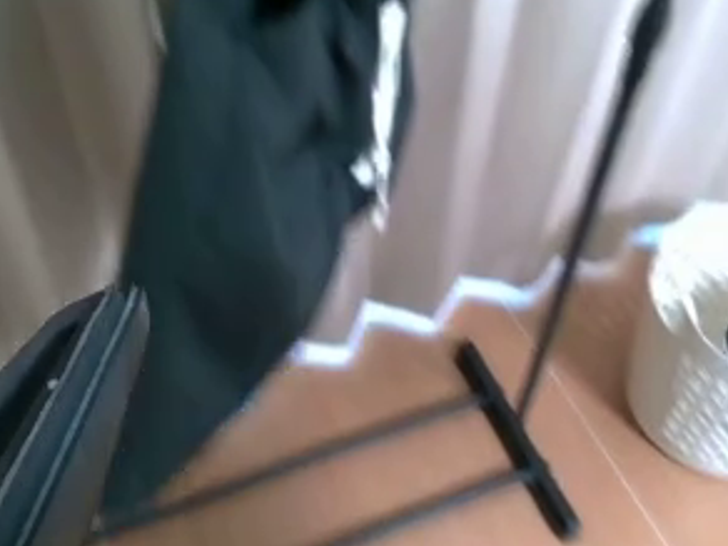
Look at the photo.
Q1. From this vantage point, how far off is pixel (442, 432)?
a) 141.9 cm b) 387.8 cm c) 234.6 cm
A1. a

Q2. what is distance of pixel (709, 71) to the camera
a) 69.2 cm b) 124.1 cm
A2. b

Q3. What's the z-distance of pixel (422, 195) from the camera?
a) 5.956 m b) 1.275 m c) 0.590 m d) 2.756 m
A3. b

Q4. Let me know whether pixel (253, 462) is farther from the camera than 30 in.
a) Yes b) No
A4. a

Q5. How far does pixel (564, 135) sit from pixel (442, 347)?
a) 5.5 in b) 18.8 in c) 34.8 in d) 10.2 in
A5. b

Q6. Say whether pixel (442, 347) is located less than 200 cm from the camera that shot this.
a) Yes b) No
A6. a

